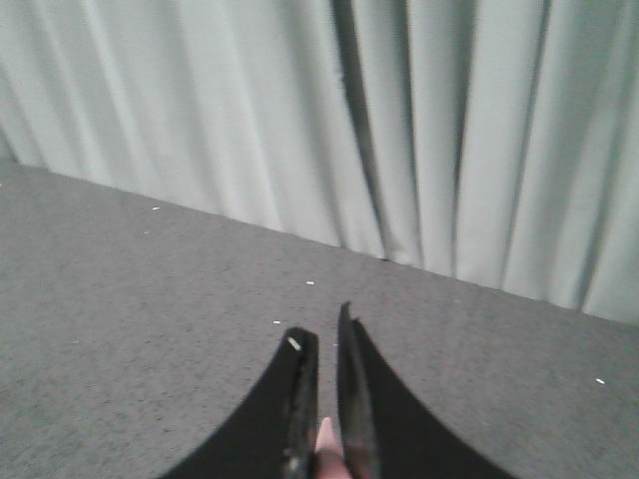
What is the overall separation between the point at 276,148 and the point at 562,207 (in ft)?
1.38

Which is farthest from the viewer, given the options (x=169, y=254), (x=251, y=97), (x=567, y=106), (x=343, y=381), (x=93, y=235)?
(x=93, y=235)

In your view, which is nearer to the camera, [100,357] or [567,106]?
[567,106]

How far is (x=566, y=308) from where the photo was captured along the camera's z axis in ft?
2.35

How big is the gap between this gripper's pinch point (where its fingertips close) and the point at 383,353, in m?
0.57

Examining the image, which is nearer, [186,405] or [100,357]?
[186,405]

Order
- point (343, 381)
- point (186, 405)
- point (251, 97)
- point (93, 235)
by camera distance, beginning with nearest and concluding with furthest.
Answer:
point (343, 381) < point (186, 405) < point (251, 97) < point (93, 235)

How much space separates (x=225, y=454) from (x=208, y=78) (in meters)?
0.76

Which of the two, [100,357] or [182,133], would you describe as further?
[182,133]

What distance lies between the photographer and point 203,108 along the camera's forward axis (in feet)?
2.65

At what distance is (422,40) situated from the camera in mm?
575

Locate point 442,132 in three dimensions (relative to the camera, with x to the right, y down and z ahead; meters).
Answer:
(0.165, -0.125, 0.644)

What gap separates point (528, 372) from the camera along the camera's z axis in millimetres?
631

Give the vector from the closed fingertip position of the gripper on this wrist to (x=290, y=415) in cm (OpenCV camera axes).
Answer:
(-0.7, -0.3, -4.0)

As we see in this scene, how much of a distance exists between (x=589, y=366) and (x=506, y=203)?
232mm

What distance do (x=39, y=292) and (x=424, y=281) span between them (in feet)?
2.03

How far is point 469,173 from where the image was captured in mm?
657

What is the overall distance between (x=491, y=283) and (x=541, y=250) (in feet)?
0.31

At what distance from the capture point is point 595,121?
55.8cm

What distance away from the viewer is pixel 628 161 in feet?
1.84

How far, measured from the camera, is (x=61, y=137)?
3.428 feet

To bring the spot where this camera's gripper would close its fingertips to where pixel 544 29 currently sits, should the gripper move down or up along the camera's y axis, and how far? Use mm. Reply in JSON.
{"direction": "up", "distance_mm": 241}

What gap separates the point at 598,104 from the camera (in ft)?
1.78

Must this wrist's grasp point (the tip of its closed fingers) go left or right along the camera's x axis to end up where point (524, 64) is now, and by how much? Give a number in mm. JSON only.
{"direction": "right", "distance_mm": 225}

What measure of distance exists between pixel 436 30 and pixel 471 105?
0.10m

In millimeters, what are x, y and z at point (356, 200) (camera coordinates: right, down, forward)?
(62, -43, 754)

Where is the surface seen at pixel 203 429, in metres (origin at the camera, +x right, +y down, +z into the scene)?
(-0.134, 0.239, 0.587)
